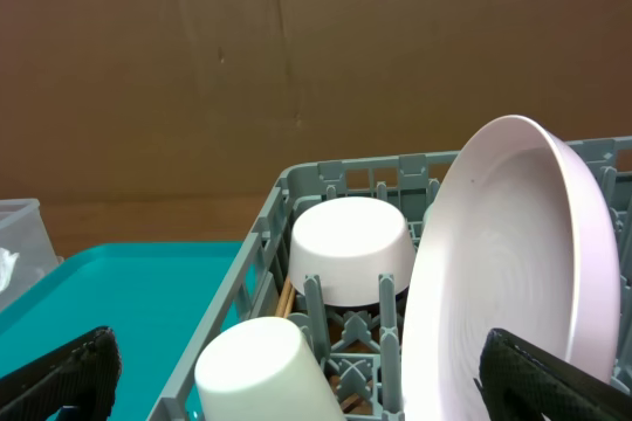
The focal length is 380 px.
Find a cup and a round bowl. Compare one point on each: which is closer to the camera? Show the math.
Cup: at (261, 381), depth ≈ 16.3 cm
Round bowl: at (352, 244), depth ≈ 30.2 cm
Depths: 16.3 < 30.2
Closer to the camera: cup
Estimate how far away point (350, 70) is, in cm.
54.4
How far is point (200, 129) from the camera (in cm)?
63.7
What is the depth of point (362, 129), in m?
0.58
